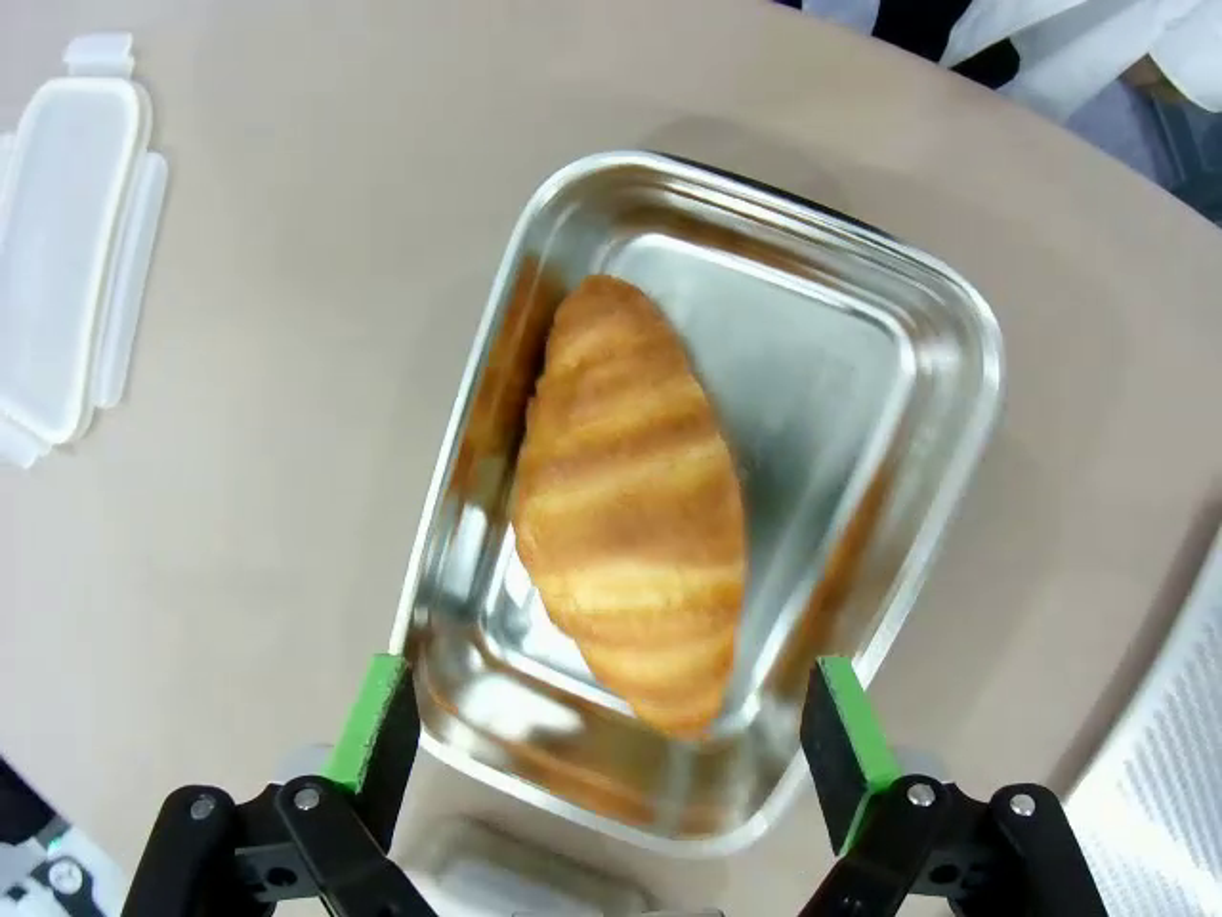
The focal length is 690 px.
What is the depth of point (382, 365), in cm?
23.7
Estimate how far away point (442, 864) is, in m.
0.24
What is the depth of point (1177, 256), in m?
0.17
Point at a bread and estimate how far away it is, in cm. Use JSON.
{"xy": [631, 505], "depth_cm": 18.3}
